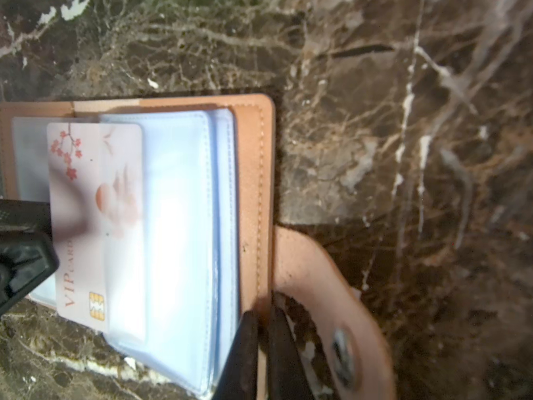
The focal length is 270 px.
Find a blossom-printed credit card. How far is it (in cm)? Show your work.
Pixel: (96, 152)
Edge pixels: (94, 123), (99, 330)
Size in pixels = √((99 - 94)² + (330 - 123)²) = 207 px
Real size ≈ 8.5 cm
Depth = focal length · real size / size in pixels = 270 · 8.5 / 207 = 11.1 cm
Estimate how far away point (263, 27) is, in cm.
9.0
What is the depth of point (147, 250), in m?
0.104
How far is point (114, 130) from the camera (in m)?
0.105
